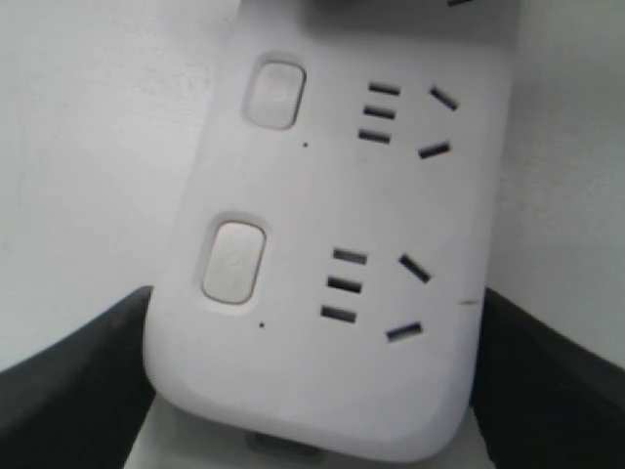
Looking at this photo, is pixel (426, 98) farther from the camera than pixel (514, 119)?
No.

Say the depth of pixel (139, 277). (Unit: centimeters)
The camera is 13.3cm from pixel (139, 277).

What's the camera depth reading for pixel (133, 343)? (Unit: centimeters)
Approximately 9.8cm.

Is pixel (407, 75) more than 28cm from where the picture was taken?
No.

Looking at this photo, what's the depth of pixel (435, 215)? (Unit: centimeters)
I'd say 10.6cm.

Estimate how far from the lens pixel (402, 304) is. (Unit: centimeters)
10.0cm.

